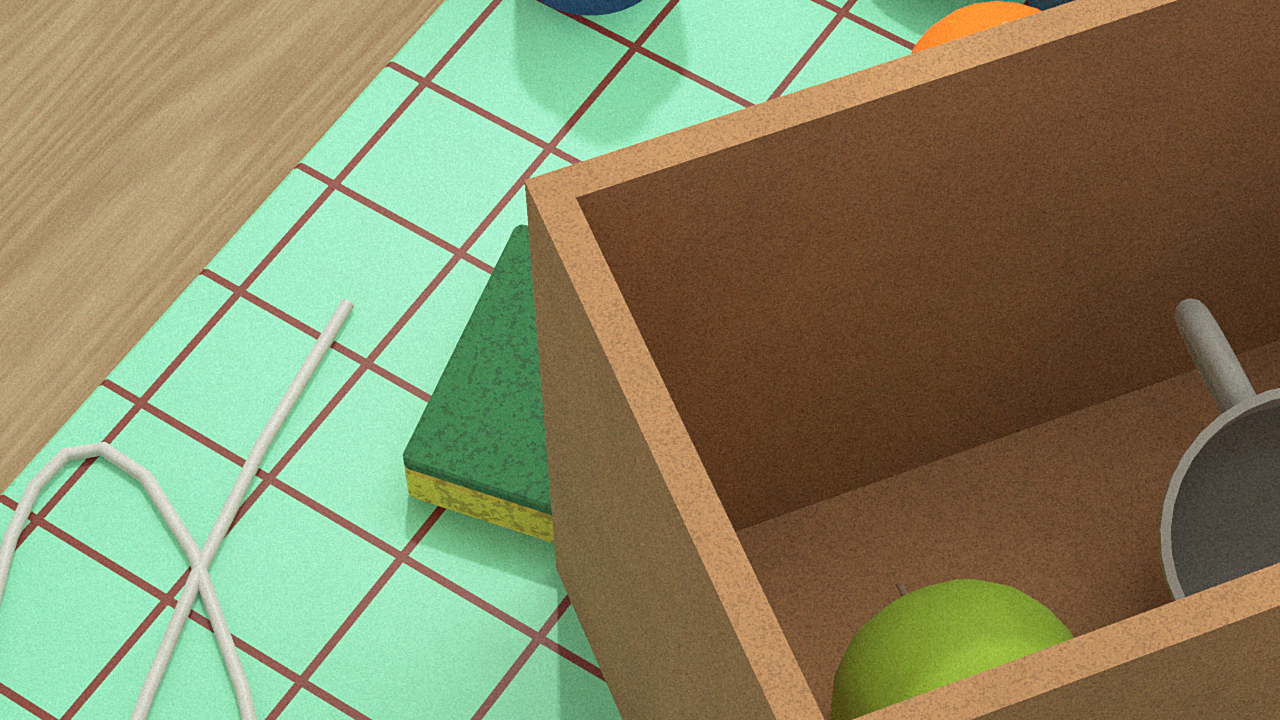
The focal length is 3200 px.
What is the distance between the camera and pixel 1255,363?
[1] 111.8 cm [2] 52.7 cm [3] 237.3 cm
-> [1]
What is the distance between the camera and the mug located at 1222,474?
[1] 102.7 cm [2] 160.1 cm
-> [1]
What is the distance between the camera and pixel 248,55?
[1] 207.3 cm [2] 345.6 cm
-> [1]
What is the distance between the camera and pixel 462,447?
[1] 107.9 cm [2] 52.1 cm [3] 25.2 cm [4] 12.2 cm
-> [1]
What is the distance between the camera and pixel 327,334?
[1] 170.6 cm [2] 113.0 cm
-> [2]
What is the distance between the camera and pixel 827,324?
[1] 100.0 cm [2] 174.6 cm
-> [1]
Tell me how far into the scene pixel 172,19 sits, measured from the camera.
[1] 145.6 cm [2] 209.0 cm
-> [2]
How far back from the lens is pixel 1232,294?
[1] 108.4 cm [2] 24.7 cm [3] 51.8 cm
-> [1]
